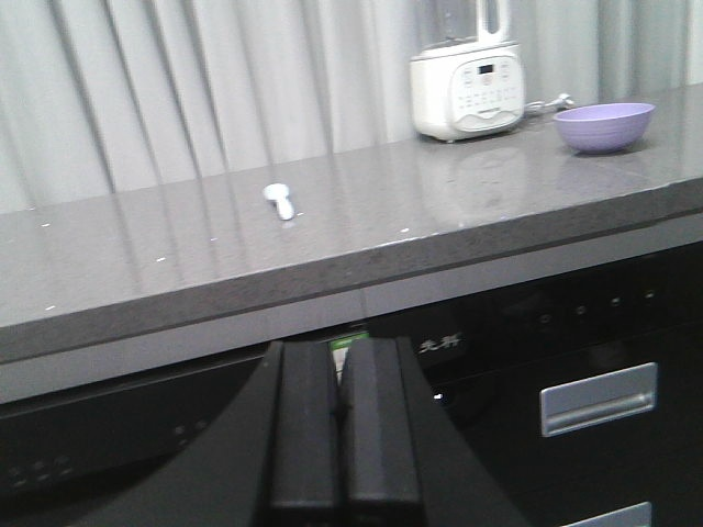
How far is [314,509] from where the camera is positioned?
75mm

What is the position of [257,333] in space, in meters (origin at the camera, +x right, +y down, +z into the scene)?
(-0.093, 0.103, 0.615)

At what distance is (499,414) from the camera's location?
0.709 metres

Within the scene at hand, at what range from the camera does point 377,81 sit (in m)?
1.191

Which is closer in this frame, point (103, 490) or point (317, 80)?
point (103, 490)

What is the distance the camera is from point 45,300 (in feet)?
2.006

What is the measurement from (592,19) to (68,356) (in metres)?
1.217

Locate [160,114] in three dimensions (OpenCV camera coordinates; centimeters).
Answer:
(-36.9, -26.5, 112.7)

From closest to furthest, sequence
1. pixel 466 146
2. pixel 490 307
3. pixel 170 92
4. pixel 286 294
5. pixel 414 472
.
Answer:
1. pixel 414 472
2. pixel 286 294
3. pixel 490 307
4. pixel 466 146
5. pixel 170 92

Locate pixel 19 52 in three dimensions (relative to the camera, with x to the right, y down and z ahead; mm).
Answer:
(-621, -370, 1058)

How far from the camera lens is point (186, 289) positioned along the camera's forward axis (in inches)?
22.77

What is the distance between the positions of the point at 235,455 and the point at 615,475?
860 millimetres

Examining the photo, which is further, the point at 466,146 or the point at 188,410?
the point at 466,146

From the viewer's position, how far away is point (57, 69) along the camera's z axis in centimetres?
107.8

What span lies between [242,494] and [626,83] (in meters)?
1.435

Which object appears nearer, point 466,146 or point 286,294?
point 286,294

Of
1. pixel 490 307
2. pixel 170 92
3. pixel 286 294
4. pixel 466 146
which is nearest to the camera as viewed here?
pixel 286 294

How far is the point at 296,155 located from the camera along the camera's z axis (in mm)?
1209

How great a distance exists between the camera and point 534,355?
2.273 feet

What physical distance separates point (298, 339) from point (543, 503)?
1.437ft

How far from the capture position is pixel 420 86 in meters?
1.098

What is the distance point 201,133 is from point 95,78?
8.95 inches

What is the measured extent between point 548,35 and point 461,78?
1.167ft
